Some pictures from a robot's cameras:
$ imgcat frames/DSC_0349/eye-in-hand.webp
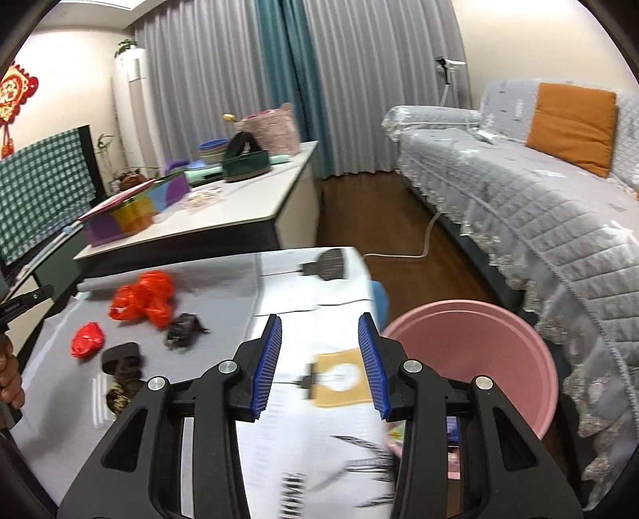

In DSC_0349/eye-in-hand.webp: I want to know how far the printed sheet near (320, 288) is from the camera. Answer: The printed sheet near (320, 288) appears at a camera distance of 31.2 cm.
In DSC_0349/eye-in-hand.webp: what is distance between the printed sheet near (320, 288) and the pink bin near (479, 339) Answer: A straight line from the printed sheet near (320, 288) to the pink bin near (479, 339) would be 26.3 cm long.
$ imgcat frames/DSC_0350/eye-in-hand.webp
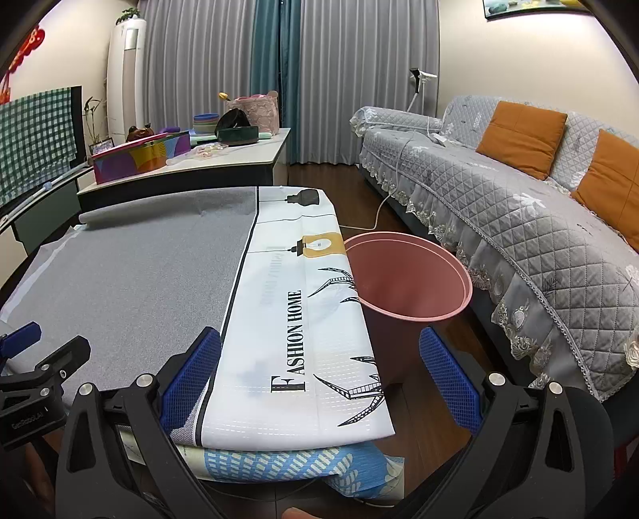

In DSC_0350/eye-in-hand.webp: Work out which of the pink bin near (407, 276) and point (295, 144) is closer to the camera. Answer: Of the two, the pink bin near (407, 276) and point (295, 144), the one nearest the camera is the pink bin near (407, 276).
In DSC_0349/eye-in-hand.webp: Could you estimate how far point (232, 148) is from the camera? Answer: The distance from the camera to point (232, 148) is 70.6 cm.
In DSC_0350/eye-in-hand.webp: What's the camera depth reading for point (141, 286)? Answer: The estimated depth of point (141, 286) from the camera is 28.0 cm.
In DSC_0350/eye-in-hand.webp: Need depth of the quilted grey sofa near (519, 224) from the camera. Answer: The quilted grey sofa near (519, 224) is at a depth of 39.6 cm.
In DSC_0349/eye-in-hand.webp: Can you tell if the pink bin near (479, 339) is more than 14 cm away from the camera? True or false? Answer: true
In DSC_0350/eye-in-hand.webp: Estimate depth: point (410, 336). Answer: Point (410, 336) sits 32.5 cm from the camera.
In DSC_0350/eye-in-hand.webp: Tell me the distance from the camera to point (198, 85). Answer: The photo places point (198, 85) at a depth of 164.6 cm.
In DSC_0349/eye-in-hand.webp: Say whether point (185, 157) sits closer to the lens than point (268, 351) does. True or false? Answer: false
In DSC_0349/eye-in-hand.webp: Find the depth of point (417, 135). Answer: The estimated depth of point (417, 135) from the camera is 110.0 cm.
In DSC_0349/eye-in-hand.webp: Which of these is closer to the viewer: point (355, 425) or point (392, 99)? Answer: Weighing point (355, 425) against point (392, 99) for camera distance, the nearer is point (355, 425).
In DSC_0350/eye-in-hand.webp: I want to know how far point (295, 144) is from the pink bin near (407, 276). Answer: distance from point (295, 144) to the pink bin near (407, 276) is roughly 198.5 cm
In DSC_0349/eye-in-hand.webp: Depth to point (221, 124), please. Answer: Judging by eye, point (221, 124) is 184.3 cm from the camera.
